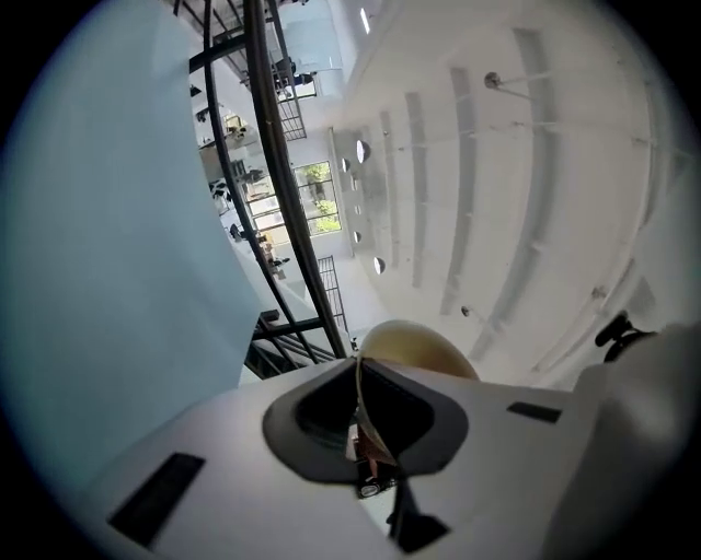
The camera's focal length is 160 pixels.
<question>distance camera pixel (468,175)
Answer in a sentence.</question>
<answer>The camera is 2.47 m from pixel (468,175).</answer>
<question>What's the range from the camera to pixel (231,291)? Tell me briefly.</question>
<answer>Roughly 0.48 m from the viewpoint.</answer>
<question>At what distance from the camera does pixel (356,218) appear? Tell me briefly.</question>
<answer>Close to 7.00 m.</answer>
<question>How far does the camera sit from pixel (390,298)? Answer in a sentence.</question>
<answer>It's roughly 5.50 m from the lens.</answer>
